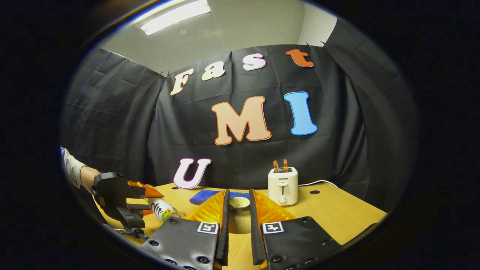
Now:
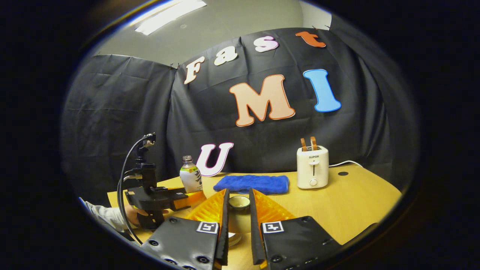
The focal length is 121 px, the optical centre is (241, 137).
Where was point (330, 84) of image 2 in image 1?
[310, 107]
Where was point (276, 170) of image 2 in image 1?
[250, 187]
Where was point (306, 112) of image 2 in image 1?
[282, 135]
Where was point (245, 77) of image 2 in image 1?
[228, 96]
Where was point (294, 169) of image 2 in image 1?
[266, 188]
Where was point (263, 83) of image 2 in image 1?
[244, 104]
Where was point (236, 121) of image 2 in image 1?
[214, 139]
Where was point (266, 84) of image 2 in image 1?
[247, 106]
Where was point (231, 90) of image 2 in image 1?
[213, 108]
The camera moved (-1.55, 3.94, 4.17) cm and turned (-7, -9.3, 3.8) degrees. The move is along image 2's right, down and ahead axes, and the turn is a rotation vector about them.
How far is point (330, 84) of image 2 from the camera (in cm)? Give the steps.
In image 1: (310, 107)
Lens distortion: too large to triangulate
Depth ≈ 50.4 cm
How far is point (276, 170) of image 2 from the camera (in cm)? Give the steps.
In image 1: (250, 187)
Lens distortion: too large to triangulate
Depth ≈ 69.8 cm
